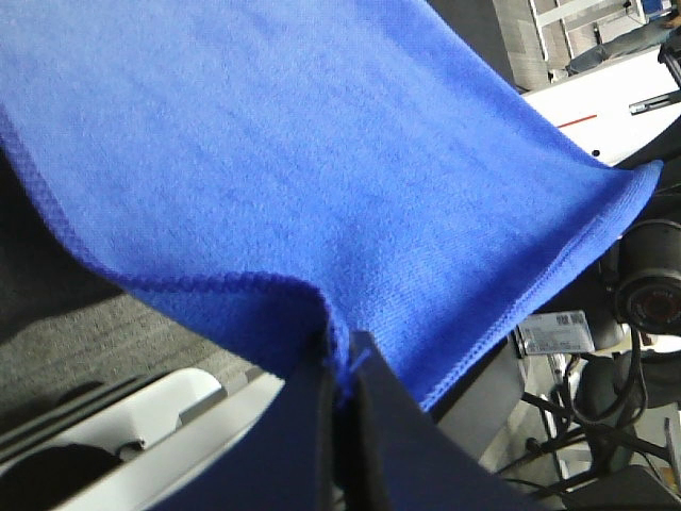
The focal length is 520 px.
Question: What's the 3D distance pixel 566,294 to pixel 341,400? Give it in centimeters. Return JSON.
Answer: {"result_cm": 43.3}

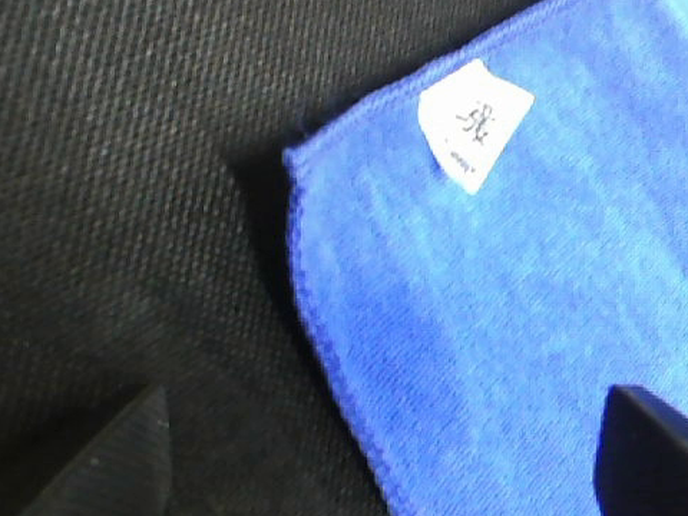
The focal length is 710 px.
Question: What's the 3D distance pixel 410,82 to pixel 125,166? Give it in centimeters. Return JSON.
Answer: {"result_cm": 7.0}

